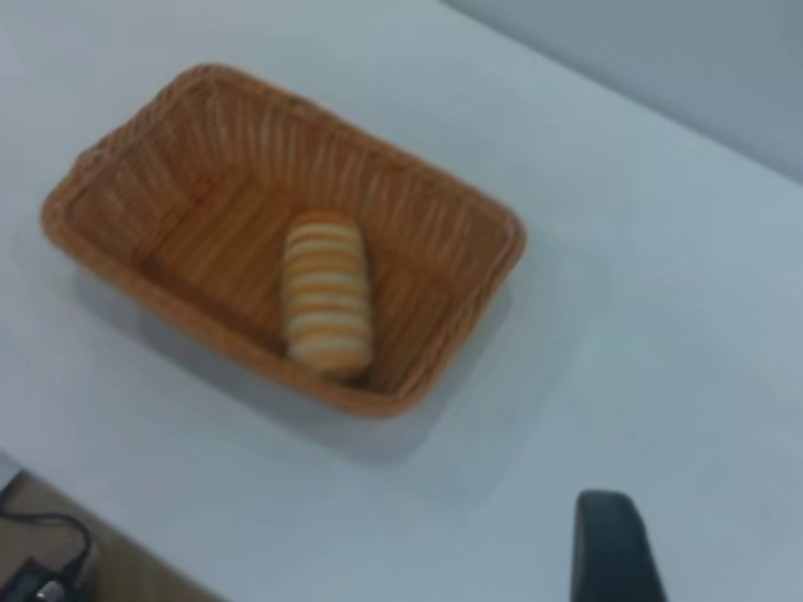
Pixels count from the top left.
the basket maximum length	29.8cm.
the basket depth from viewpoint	54.2cm.
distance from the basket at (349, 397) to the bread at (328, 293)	9.8cm.
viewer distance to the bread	60.7cm.
